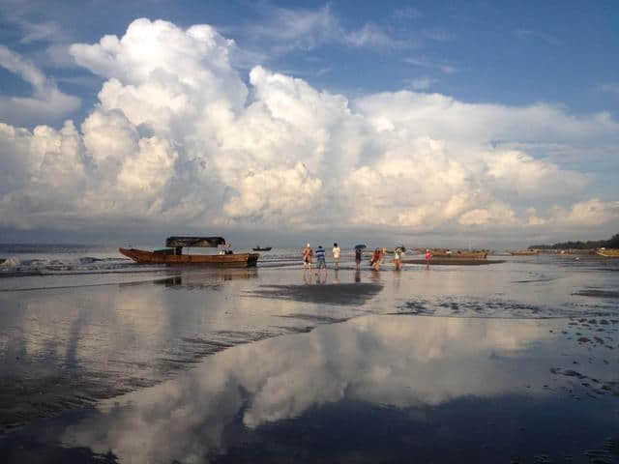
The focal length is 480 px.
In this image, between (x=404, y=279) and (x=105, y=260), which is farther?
(x=105, y=260)

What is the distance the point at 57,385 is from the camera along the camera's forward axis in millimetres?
7609

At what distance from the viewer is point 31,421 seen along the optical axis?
6.05 meters

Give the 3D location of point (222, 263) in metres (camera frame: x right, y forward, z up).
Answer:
(-8.98, 49.78, -3.26)

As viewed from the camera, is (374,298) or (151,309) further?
(374,298)

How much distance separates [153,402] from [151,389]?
0.67 metres

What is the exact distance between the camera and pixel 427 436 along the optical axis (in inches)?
220

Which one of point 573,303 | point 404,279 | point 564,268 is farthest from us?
point 564,268

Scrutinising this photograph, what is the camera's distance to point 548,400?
22.5 ft

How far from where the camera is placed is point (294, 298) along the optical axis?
65.8 feet

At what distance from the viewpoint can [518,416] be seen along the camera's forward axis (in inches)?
246

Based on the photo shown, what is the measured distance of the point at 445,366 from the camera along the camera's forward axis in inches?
339

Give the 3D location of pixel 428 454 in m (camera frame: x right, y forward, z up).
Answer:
(1.28, 5.13, -2.38)

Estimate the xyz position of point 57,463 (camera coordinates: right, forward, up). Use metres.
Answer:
(-2.57, 4.90, -2.37)

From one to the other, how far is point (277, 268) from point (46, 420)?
40567 mm

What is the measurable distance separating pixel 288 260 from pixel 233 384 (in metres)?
61.5

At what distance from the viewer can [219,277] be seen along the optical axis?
32.6 m

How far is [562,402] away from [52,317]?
13529 mm

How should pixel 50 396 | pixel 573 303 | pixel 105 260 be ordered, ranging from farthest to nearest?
pixel 105 260 → pixel 573 303 → pixel 50 396

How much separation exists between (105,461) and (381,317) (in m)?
10.5

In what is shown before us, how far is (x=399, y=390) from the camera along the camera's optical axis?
7.29 metres

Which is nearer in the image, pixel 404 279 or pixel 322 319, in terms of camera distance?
pixel 322 319

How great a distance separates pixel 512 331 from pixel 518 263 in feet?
174
